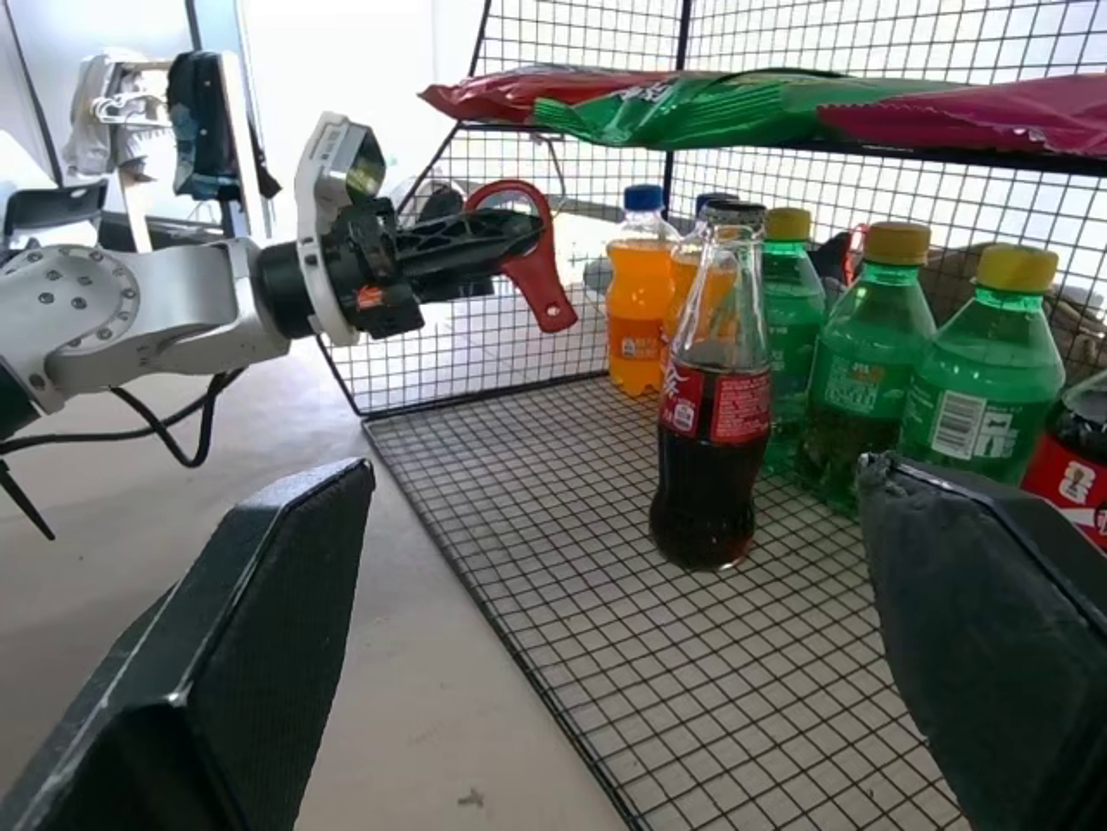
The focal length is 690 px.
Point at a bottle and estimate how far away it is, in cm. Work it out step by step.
Pixel: (710, 416)
Endpoints: (692, 570), (747, 205)
Size in pixels = √((747 − 692)² + (570 − 205)²) = 369 px
Actual size ≈ 18.4 cm
Depth = focal length × actual size ÷ size in pixels = 690 × 18.4 ÷ 369 = 34.4 cm
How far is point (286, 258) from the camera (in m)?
0.333
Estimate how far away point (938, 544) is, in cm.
7.8
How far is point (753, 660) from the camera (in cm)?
30.3
